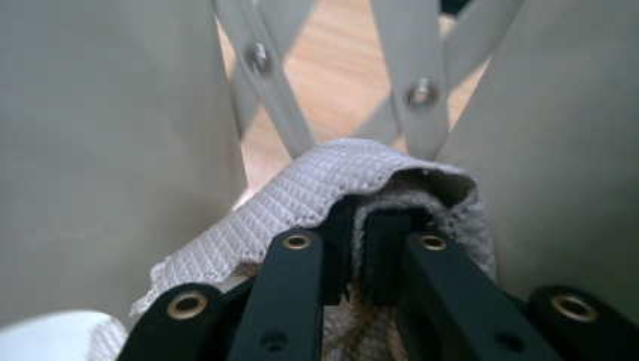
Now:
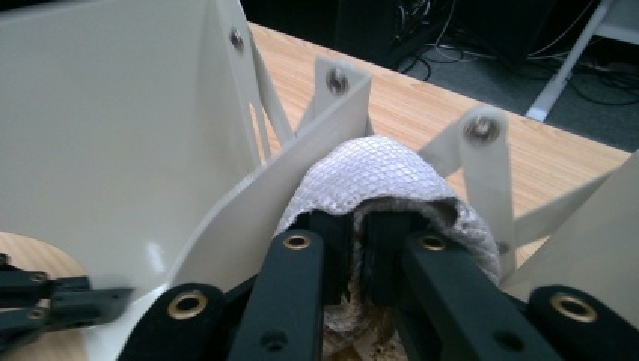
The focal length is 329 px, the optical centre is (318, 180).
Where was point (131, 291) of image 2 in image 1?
out of view
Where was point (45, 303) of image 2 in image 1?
out of view
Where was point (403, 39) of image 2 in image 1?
out of view
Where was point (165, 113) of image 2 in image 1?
out of view
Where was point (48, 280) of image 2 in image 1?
out of view
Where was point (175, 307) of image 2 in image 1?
on the gripper
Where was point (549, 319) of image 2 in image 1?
on the gripper
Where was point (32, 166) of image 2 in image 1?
out of view
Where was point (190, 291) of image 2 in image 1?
on the gripper
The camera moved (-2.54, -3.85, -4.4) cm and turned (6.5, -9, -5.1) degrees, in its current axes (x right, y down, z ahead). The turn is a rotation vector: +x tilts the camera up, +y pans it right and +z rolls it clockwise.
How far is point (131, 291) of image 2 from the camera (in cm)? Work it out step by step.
In image 1: out of view, so can't triangulate
Estimated depth ≈ 20.5 cm
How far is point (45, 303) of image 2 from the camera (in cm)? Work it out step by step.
In image 1: out of view, so can't triangulate
Estimated depth ≈ 17.8 cm
